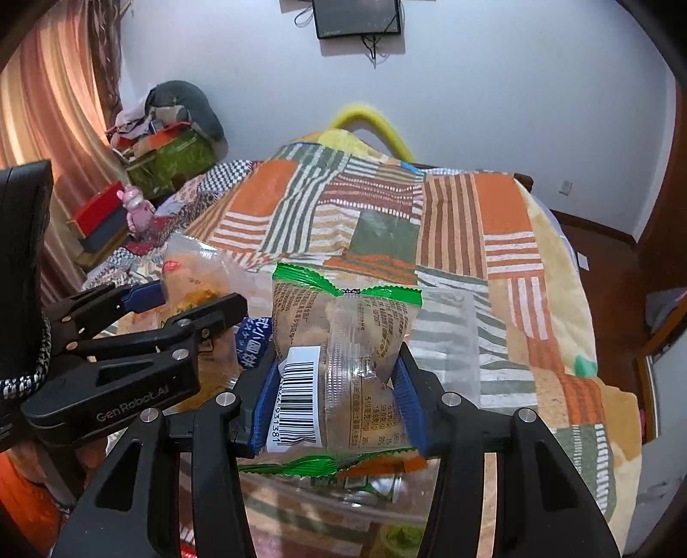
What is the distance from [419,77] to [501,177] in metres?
0.902

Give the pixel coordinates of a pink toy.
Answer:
(137, 210)

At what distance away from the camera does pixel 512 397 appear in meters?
0.169

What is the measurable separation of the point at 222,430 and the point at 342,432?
0.041 meters

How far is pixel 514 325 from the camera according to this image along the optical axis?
1.007 ft

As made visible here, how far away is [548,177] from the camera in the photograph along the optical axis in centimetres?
106.4

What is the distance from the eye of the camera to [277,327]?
0.098 meters

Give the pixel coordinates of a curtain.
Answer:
(47, 112)

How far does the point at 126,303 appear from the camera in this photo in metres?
0.136

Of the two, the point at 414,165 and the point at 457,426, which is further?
the point at 414,165

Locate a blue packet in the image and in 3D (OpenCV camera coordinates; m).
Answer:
(253, 338), at (-0.068, 0.044, 0.209)

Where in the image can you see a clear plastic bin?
[446,338]

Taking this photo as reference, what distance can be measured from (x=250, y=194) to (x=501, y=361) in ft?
1.854

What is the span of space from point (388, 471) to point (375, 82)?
1.429 meters

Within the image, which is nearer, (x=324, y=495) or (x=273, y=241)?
(x=324, y=495)

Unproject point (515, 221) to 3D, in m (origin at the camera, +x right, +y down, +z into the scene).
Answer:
(0.327, -0.117, 0.395)

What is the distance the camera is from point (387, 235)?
0.429 m

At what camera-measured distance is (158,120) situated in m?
1.116

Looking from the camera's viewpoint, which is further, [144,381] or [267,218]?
[267,218]

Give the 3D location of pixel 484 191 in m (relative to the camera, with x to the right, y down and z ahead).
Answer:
(0.304, -0.193, 0.459)

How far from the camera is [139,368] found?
0.079 m
